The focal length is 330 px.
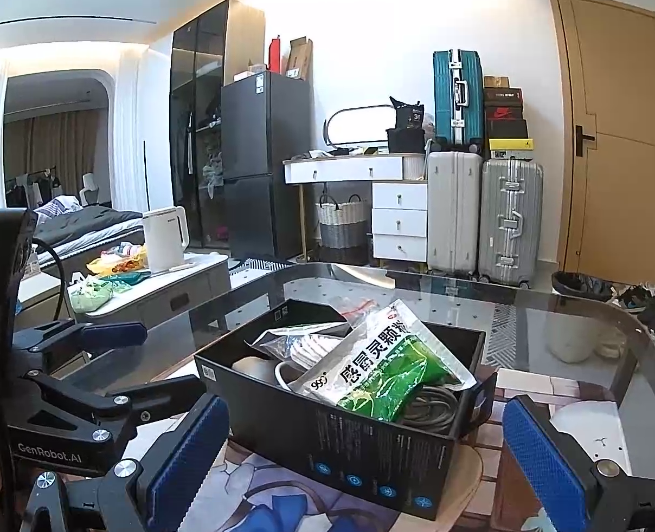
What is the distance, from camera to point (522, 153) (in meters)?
1.543

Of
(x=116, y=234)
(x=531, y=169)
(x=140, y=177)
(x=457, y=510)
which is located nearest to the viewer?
(x=457, y=510)

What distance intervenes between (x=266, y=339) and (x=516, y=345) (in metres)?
0.296

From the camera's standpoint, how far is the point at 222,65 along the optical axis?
2318 millimetres

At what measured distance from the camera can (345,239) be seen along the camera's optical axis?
84.21 inches

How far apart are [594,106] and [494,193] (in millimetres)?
1084

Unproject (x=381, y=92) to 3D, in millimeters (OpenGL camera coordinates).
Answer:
(352, 1279, -2174)

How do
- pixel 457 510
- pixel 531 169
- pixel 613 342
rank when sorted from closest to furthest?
1. pixel 457 510
2. pixel 613 342
3. pixel 531 169

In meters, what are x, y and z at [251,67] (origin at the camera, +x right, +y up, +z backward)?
(-0.635, 1.579, -2.253)

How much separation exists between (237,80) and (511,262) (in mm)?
2251

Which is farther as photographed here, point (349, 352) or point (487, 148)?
point (487, 148)

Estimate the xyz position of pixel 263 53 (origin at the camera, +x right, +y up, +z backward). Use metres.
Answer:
(-0.611, 1.882, -2.474)

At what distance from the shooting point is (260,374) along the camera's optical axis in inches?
9.06

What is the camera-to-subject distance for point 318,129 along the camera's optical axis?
2.466 metres

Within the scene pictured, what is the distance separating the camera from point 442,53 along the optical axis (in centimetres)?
154.9

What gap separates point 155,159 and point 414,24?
8.502ft

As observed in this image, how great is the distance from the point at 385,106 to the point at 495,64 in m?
0.832

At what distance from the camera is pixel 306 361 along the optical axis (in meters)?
0.193

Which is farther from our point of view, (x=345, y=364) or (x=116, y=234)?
(x=116, y=234)

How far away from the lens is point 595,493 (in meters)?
0.038

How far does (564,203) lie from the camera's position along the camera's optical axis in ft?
5.799

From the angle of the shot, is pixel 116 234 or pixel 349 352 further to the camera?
pixel 116 234

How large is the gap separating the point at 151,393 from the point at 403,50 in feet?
8.342
